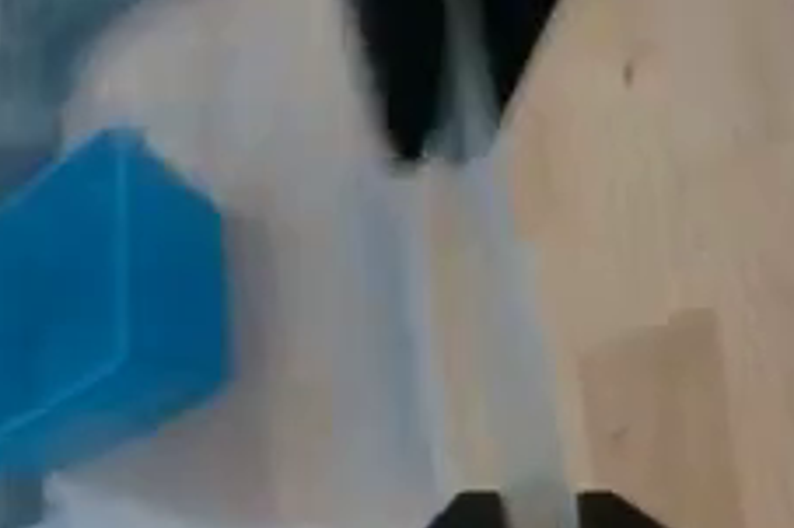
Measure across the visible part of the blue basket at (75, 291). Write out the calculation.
Physical span ≈ 13.1 cm
Edges: (55, 167), (79, 459)
Span in pixels = √((79 − 55)² + (459 − 167)²) = 293 px
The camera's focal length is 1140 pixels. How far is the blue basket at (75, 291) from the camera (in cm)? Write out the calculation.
Depth = focal length × physical span ÷ span in pixels = 1140 × 13.1 ÷ 293 = 51.0 cm
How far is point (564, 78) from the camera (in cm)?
39.4
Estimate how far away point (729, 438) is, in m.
0.322
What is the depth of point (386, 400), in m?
0.411
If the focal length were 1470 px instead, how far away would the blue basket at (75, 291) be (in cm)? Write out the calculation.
Depth = focal length × physical span ÷ span in pixels = 1470 × 13.1 ÷ 293 = 65.7 cm
